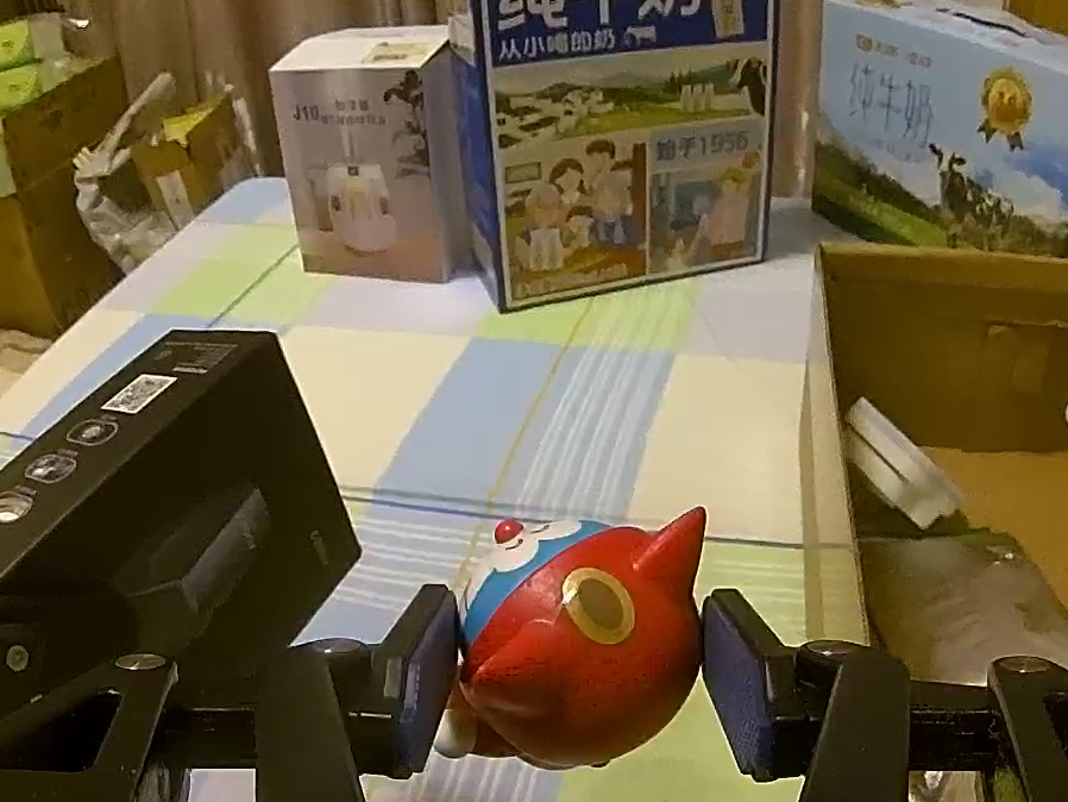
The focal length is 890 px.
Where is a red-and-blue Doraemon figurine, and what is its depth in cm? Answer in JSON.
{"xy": [578, 615], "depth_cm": 12.7}
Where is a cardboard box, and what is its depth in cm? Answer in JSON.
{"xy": [968, 127], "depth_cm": 59.6}
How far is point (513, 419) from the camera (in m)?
0.55
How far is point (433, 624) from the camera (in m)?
0.12
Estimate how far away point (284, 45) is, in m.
1.69
